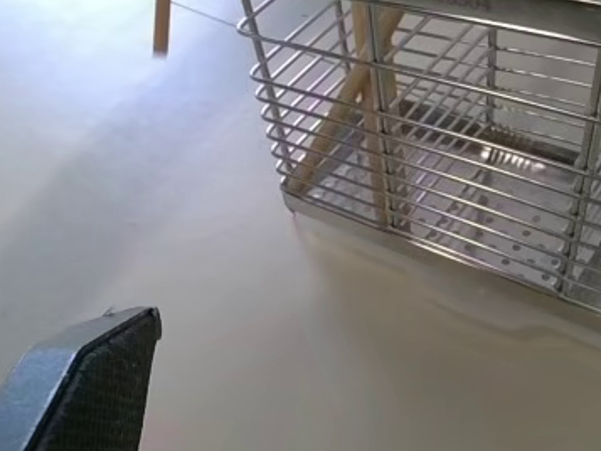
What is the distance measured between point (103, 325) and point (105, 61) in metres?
0.444

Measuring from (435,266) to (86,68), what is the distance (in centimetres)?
31.6

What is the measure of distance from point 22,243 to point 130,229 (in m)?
0.062

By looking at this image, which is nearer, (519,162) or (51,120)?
(519,162)

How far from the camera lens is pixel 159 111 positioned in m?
0.434

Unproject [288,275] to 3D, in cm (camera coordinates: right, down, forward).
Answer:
(-0.6, 2.4, 31.3)

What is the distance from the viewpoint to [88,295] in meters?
0.325

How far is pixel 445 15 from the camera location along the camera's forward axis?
0.628 ft

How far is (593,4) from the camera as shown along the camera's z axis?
166 millimetres

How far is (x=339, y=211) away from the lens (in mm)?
328

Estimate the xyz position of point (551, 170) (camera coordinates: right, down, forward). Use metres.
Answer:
(0.117, -0.025, 0.316)

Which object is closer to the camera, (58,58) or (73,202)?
(73,202)

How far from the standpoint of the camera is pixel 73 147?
1.377 feet

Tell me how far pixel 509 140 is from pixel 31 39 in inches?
15.45

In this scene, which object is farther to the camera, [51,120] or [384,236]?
[51,120]

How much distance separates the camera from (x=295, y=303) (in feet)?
0.983

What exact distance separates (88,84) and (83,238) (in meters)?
0.158

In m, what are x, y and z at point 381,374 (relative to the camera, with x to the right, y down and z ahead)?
(0.033, 0.060, 0.264)

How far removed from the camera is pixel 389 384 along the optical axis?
259mm

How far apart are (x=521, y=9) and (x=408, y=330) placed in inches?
5.63

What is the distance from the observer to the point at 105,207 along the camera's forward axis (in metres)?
0.372
